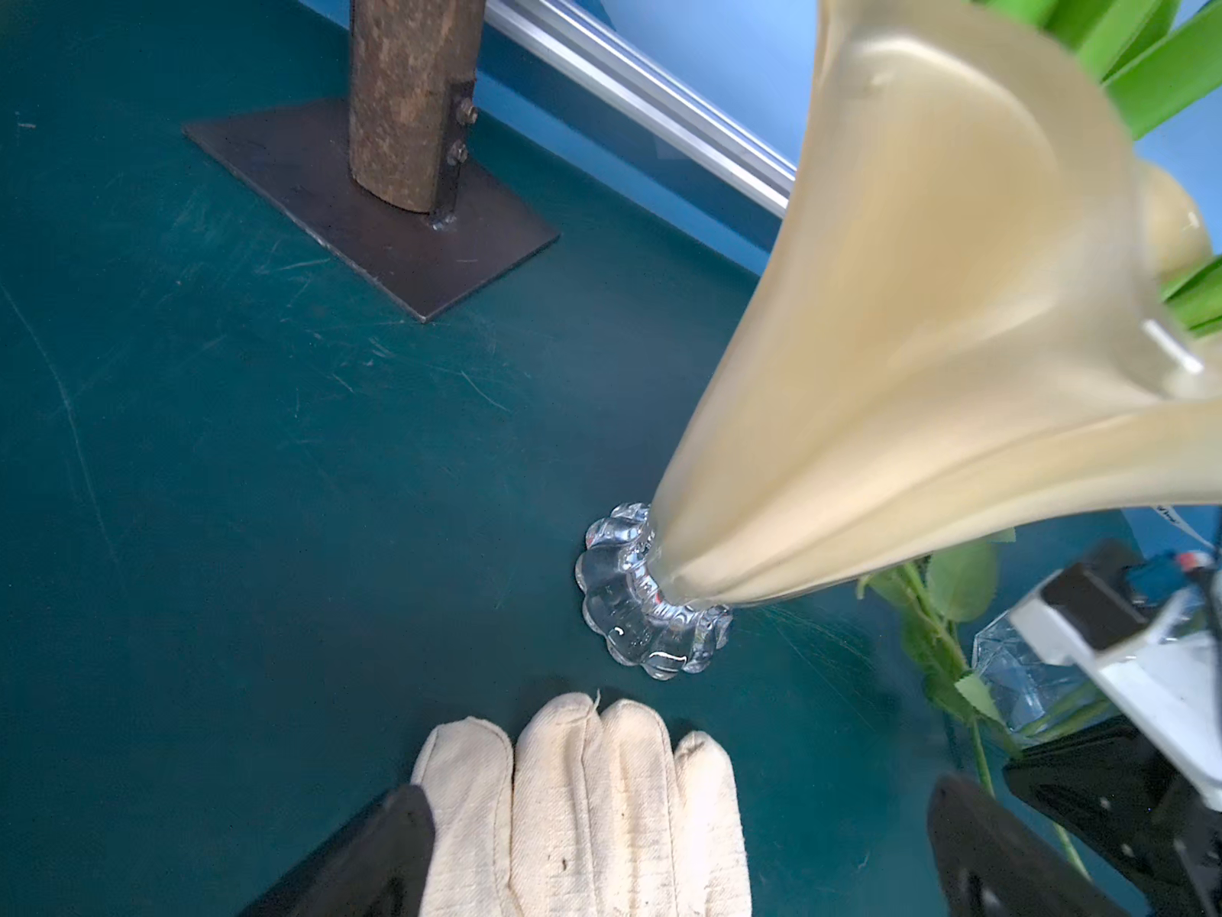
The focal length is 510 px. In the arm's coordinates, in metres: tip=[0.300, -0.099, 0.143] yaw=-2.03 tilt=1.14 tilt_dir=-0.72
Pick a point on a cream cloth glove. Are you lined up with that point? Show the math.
Cream cloth glove: pixel (593, 809)
Where the gripper would land, going straight down: (515, 820)
Offset right in the picture ≈ 0.028 m
Offset up in the picture ≈ 0.005 m
Picture right, in the arm's axes = (cos(yaw), sin(yaw)) = (cos(-2.03), sin(-2.03)) = (-0.443, -0.896)
Picture up, in the arm's axes = (-sin(yaw), cos(yaw)) = (0.896, -0.443)
Move = offset right × picture right + offset up × picture up = 0.028 × (-0.443, -0.896) + 0.005 × (0.896, -0.443) = (-0.008, -0.027) m
Target = tip + move = (0.300, -0.099) + (-0.008, -0.027) = (0.292, -0.126) m
Length of the move = √((-0.008)² + (-0.027)²) = 0.028 m
Lined up (within 0.02 m)? 0.028 ≥ 0.02, so no
